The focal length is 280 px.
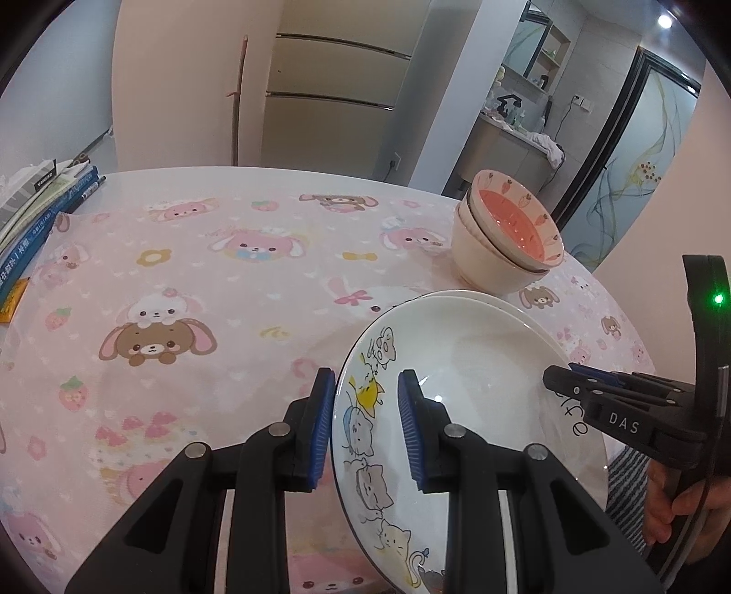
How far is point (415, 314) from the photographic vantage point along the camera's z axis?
0.162m

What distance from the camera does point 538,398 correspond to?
0.586 ft

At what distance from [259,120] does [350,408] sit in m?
1.348

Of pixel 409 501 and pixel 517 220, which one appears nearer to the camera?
pixel 409 501

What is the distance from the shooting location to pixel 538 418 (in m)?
0.172

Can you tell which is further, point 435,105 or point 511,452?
point 435,105

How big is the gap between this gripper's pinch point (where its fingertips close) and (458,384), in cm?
7.8

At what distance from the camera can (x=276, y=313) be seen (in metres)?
0.204

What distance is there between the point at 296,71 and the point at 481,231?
98.5cm

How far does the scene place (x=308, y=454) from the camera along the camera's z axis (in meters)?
0.072

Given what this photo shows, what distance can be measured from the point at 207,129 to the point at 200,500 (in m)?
1.661

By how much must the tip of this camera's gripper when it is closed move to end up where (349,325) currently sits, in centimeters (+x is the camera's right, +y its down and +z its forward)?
(-1.1, -2.0, 8.4)

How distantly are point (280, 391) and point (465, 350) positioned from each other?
12.5cm

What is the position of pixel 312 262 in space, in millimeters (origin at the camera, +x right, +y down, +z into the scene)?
(-46, -38, 248)

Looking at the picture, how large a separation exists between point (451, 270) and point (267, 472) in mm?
275

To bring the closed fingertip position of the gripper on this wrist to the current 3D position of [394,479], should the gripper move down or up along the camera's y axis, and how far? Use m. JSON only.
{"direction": "down", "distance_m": 0.053}

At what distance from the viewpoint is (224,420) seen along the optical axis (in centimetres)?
14.4

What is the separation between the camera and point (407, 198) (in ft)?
1.253

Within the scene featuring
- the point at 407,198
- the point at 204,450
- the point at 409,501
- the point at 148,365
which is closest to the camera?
the point at 204,450

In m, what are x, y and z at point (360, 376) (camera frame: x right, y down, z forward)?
(-0.002, 0.034, 0.131)

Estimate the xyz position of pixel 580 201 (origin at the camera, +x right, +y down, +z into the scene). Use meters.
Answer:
(1.603, -0.772, 1.513)

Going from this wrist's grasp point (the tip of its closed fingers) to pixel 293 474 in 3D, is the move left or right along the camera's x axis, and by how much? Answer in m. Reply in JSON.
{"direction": "left", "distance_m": 0.019}

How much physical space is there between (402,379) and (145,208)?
332mm

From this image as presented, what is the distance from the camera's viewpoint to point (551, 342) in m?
0.186

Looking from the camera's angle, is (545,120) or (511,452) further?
(545,120)

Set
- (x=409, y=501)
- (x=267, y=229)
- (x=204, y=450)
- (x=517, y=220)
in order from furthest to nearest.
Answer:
(x=517, y=220)
(x=267, y=229)
(x=409, y=501)
(x=204, y=450)

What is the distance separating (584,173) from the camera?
1384mm
